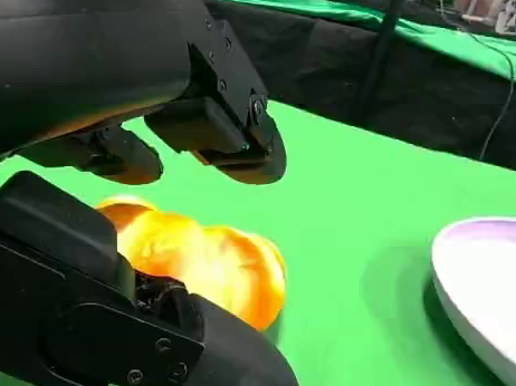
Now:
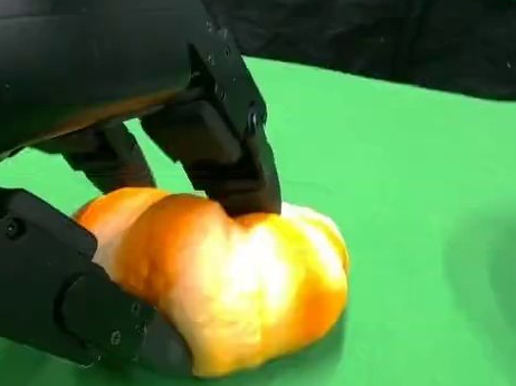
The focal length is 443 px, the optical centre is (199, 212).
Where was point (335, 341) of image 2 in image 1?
[271, 331]
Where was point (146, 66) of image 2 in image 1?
on the gripper
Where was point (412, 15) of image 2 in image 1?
[374, 64]
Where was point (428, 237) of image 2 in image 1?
[355, 259]
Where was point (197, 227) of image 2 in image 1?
[175, 232]
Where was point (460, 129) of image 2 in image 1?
[398, 173]
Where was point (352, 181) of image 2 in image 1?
[301, 209]
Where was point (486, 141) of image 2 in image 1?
[417, 185]
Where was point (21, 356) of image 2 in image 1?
hidden
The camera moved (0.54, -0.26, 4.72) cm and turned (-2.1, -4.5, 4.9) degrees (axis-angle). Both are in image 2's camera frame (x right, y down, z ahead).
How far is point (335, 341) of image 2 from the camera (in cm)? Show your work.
Same point in image 1: (271, 331)
Lens distortion: small
Corrected for the turn = (271, 331) rotated by (2.1, 4.5, -4.9) degrees = (316, 308)
Shift in y = 308 − 341 = -33 px
Pixels from centre = 308 − 212 = 96 px
Depth = (focal length × move down − pixels from centre × move ahead) / shift = (443 × (-0.26) − 96 × 4.72) / (-33) = (-115.18 − 453.12) / (-33) = -568.3 / (-33) = 17.2 cm
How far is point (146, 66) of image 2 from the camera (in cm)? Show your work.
Same point in image 1: it moves with the camera, so can't triangulate
Depth ≈ 8.0 cm
